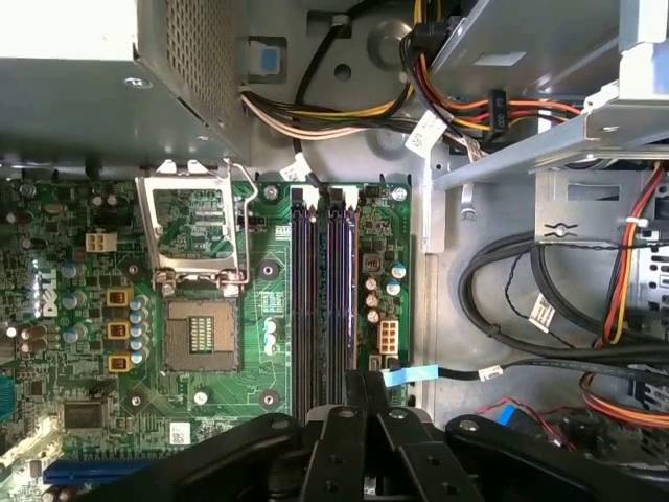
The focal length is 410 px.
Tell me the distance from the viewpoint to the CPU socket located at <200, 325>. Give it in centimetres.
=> I'd estimate 23.1 centimetres.
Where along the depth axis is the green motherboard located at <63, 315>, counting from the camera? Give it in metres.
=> It's about 0.228 metres away.
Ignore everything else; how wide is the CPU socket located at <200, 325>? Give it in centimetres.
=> About 4.1 centimetres.
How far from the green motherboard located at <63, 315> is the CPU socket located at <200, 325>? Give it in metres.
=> I get 0.076 metres.
